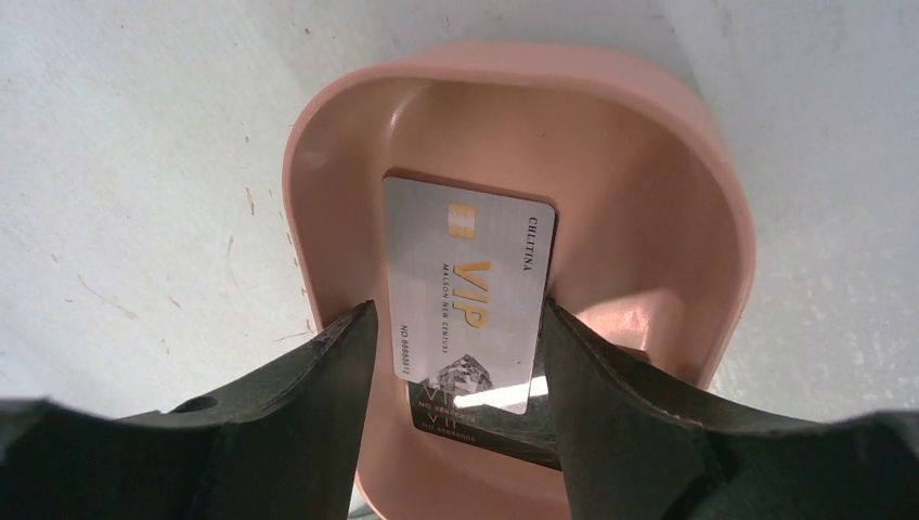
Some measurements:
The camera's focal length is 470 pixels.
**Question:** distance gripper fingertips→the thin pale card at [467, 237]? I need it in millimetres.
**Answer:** 25

